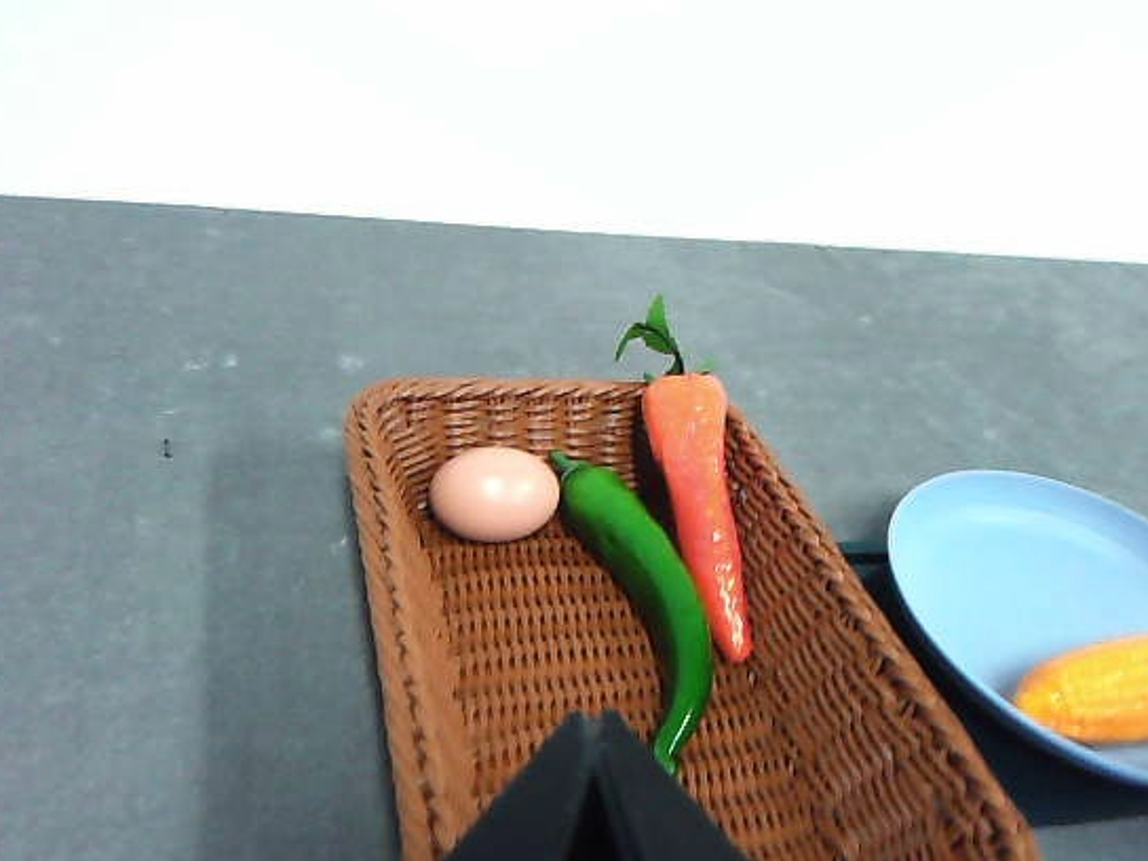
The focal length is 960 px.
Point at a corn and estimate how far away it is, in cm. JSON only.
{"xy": [1144, 682], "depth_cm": 42.5}
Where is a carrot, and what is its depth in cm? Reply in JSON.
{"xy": [699, 501], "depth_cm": 43.5}
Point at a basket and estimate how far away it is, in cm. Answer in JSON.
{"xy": [515, 678], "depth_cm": 39.1}
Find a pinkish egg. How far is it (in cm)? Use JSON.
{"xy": [494, 492], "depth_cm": 42.7}
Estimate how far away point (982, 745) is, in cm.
42.3
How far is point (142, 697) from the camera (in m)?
0.365
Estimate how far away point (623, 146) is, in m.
0.741
